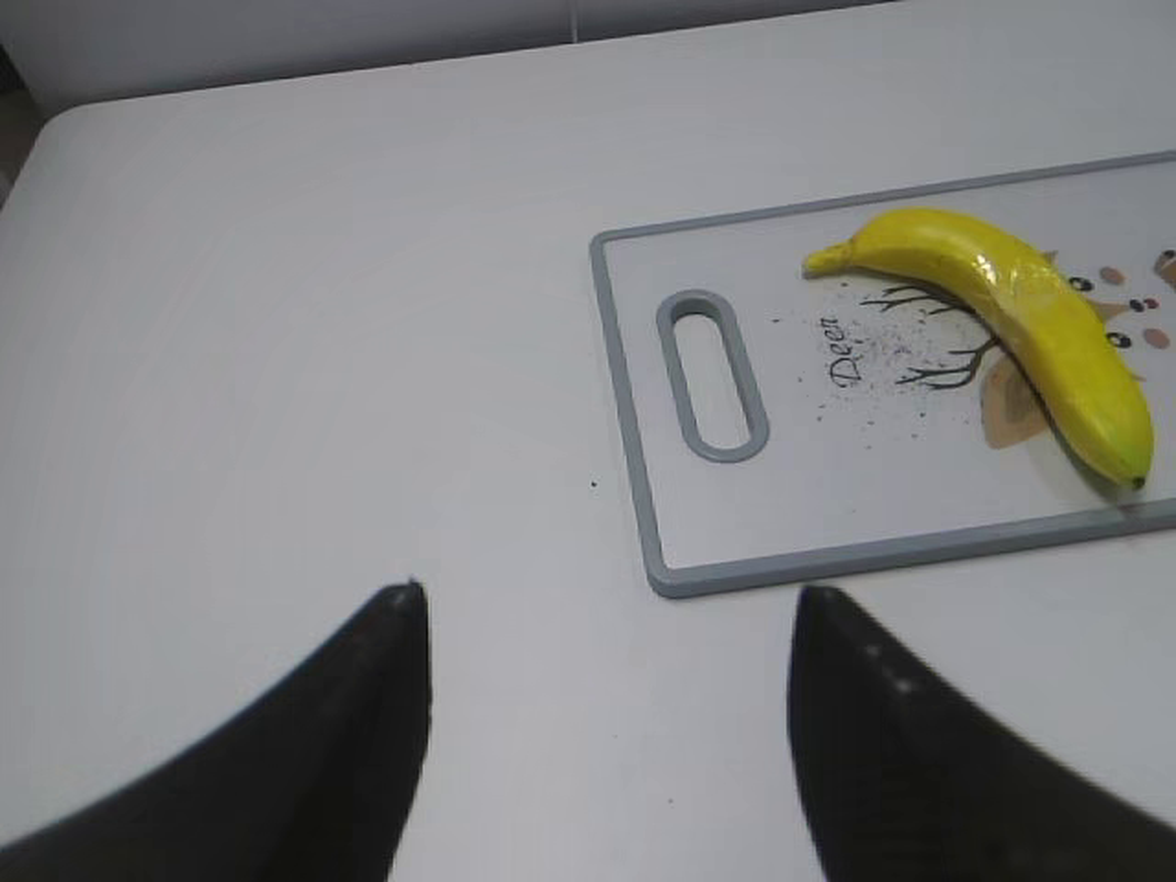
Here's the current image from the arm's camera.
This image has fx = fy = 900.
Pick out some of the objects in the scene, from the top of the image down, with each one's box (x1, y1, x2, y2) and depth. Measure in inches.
- gray cutting board: [592, 153, 1176, 597], 16.4 in
- yellow banana: [803, 208, 1154, 489], 15.7 in

